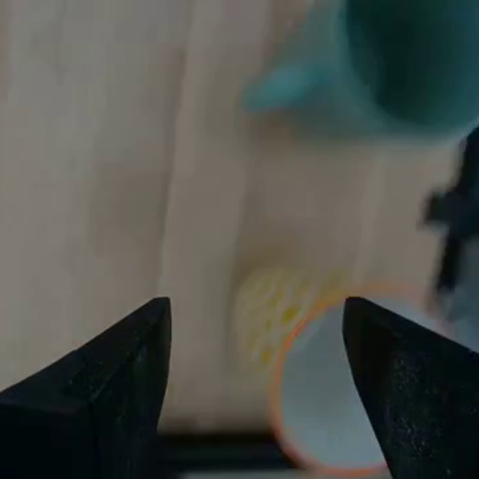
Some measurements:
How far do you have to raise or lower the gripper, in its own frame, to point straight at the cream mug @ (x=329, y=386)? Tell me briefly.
You'd move 6.8 cm down.
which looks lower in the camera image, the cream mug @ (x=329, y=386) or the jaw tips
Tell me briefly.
In the camera image, the cream mug @ (x=329, y=386) appears lower than the jaw tips.
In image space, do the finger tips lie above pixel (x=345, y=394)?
Yes.
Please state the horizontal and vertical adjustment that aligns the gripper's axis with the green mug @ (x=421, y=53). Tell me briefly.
You'd move 9.0 cm right and 7.2 cm up.
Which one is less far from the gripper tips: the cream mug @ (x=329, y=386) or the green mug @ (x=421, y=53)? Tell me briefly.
I'd say the cream mug.
